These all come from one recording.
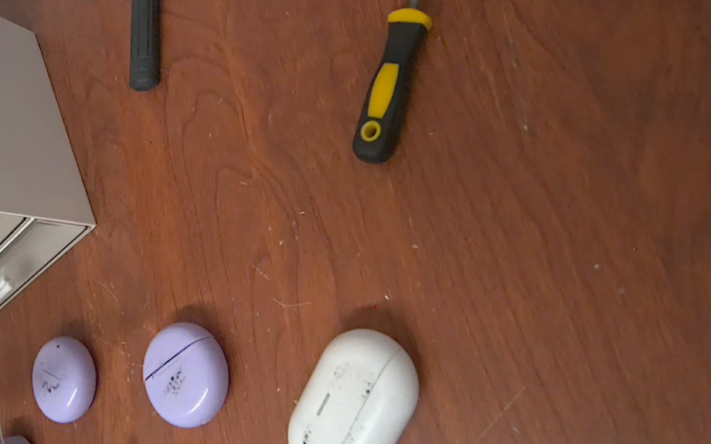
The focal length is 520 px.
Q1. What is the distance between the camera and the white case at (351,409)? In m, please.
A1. Depth: 0.215 m.

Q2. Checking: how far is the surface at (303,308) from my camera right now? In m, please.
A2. That's 0.252 m.

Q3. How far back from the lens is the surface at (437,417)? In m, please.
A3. Around 0.229 m.

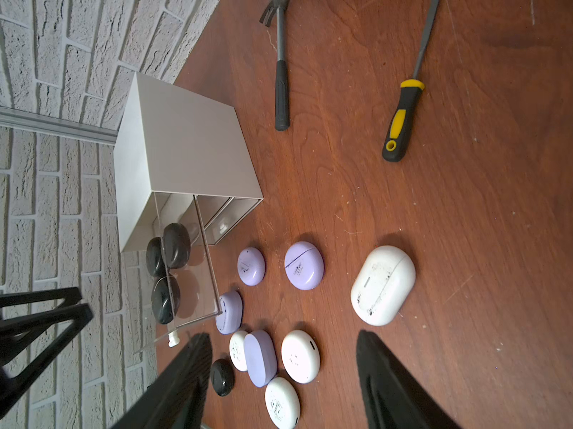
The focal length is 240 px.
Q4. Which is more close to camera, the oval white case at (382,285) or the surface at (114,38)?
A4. Going with the oval white case at (382,285).

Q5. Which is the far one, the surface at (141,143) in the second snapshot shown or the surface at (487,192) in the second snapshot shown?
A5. the surface at (141,143) in the second snapshot shown

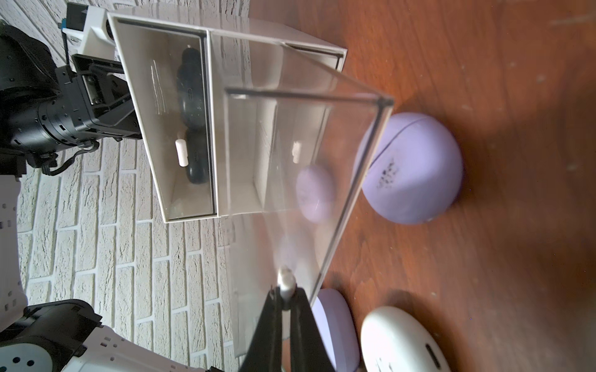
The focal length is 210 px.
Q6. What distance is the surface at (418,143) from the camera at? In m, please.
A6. 0.080 m from the camera.

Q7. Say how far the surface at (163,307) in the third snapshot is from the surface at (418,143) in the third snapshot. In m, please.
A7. 0.749 m or so.

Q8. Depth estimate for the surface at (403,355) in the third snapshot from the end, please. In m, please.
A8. I'd say 0.222 m.

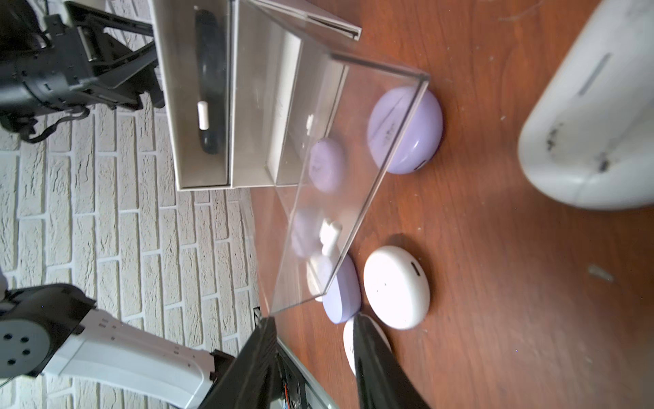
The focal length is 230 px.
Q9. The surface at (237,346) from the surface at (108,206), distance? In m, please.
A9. The distance is about 0.503 m.

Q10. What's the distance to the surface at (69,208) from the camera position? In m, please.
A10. Depth: 0.572 m.

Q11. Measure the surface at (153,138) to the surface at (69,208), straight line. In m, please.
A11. 0.254 m

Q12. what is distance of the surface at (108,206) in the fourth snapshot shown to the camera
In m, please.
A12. Maybe 0.604 m.

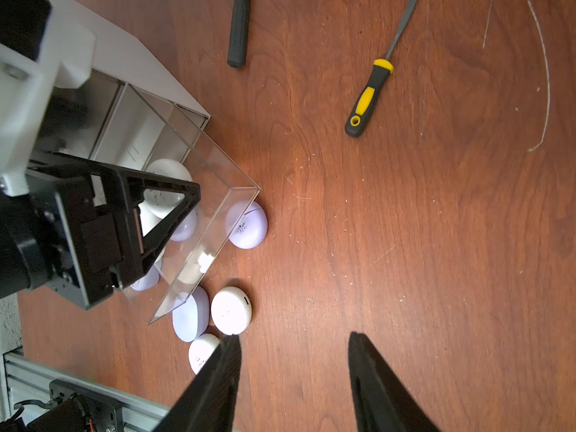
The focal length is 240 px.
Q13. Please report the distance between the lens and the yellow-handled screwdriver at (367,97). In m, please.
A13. The camera is 0.199 m from the yellow-handled screwdriver at (367,97).

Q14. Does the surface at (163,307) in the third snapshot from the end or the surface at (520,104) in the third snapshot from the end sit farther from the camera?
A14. It's the surface at (163,307) in the third snapshot from the end.

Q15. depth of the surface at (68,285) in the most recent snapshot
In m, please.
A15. Roughly 0.142 m from the viewpoint.

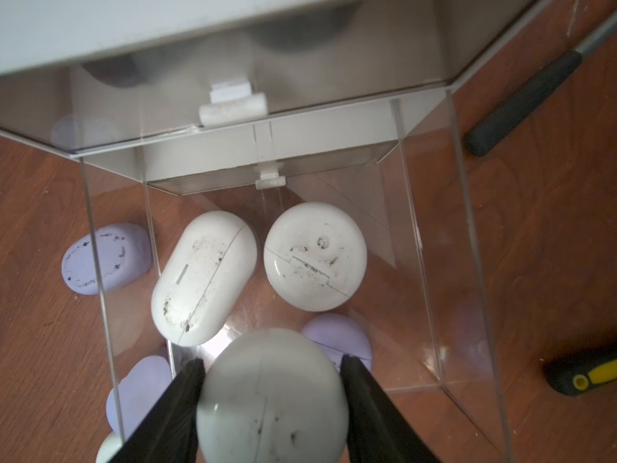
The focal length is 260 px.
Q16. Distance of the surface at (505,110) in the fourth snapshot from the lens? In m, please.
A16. The surface at (505,110) in the fourth snapshot sits about 0.097 m away.

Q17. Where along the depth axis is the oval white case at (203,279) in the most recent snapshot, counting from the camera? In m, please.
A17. Maybe 0.116 m.

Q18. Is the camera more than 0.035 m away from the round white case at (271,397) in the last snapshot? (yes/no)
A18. yes

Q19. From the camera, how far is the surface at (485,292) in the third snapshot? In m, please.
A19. Maybe 0.078 m.

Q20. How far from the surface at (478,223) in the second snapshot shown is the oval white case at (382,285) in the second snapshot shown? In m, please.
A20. Just about 0.078 m.

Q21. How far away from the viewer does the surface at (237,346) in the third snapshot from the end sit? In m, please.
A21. Roughly 0.674 m.

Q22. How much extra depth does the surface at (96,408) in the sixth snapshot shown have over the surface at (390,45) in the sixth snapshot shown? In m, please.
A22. Just about 0.112 m.

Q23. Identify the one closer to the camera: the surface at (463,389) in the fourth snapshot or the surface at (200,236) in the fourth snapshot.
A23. That's the surface at (463,389) in the fourth snapshot.

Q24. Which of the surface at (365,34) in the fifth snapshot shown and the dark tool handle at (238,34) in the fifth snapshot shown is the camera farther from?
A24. The dark tool handle at (238,34) in the fifth snapshot shown, by depth.

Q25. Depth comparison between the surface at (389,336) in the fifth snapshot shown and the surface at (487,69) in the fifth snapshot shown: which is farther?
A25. That's the surface at (389,336) in the fifth snapshot shown.

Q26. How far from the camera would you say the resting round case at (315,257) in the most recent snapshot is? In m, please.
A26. Looks like 0.122 m.

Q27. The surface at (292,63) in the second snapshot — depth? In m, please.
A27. The depth is 0.300 m.

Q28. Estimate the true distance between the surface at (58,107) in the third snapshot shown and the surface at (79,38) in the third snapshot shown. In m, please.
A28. 0.088 m

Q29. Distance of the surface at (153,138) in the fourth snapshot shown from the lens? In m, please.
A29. 0.669 m or so.

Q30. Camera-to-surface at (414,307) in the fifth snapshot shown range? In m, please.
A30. The surface at (414,307) in the fifth snapshot shown sits about 0.208 m away.

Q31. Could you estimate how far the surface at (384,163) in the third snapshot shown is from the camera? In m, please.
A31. 0.094 m.

